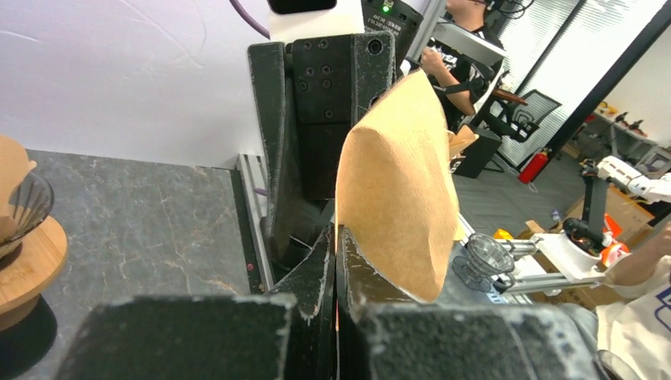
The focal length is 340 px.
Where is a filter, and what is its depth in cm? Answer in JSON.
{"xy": [396, 190], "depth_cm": 12.8}
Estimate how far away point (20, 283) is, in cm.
27.0
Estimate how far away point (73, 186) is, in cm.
53.5
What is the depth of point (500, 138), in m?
3.136
